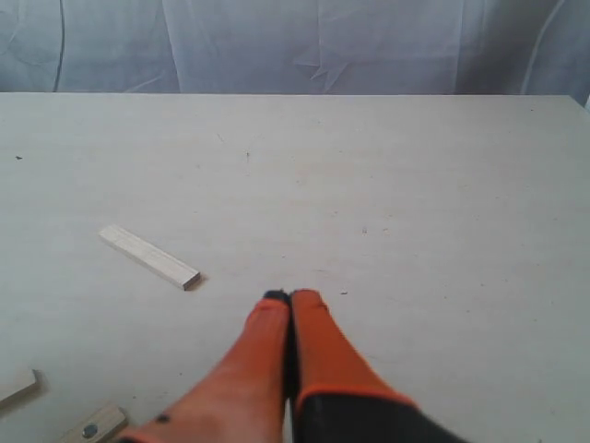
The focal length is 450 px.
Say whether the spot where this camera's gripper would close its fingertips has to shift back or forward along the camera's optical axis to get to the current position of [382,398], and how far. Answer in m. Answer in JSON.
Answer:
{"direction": "back", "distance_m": 0.049}

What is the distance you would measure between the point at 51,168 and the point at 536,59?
74.6 cm

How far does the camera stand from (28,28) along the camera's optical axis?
2.597 feet

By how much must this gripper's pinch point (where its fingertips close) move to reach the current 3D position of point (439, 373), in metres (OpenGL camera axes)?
(0.095, -0.078, -0.177)

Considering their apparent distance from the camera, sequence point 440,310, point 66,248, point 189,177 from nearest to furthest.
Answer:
1. point 440,310
2. point 66,248
3. point 189,177

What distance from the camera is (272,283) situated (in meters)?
0.365

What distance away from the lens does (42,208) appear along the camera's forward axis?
1.500 feet

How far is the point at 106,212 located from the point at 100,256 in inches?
2.62

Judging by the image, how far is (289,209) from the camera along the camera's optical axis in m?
0.446

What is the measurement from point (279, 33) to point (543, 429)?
66.6 cm

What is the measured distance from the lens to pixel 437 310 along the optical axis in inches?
13.38

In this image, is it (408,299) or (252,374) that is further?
(408,299)

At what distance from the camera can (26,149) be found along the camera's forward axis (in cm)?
56.0

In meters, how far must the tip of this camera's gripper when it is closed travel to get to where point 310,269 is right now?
0.260

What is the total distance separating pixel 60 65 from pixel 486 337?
2.717 ft

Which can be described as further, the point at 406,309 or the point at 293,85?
the point at 293,85

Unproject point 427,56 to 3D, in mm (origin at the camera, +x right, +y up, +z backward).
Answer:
(224, 246, -767)

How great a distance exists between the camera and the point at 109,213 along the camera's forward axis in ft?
1.469

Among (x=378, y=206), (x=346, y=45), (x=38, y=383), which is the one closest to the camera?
(x=38, y=383)

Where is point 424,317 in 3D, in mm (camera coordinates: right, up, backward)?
(96, -83, -334)

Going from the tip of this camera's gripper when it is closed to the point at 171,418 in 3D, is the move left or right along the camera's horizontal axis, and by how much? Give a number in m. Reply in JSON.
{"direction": "left", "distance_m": 0.016}

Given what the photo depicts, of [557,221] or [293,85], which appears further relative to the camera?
[293,85]

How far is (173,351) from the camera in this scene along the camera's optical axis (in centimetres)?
31.5

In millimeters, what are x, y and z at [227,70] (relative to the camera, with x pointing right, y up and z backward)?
(-118, 234, -804)

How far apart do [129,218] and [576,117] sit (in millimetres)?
572

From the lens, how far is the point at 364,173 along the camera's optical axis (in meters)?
0.501

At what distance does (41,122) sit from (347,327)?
0.520m
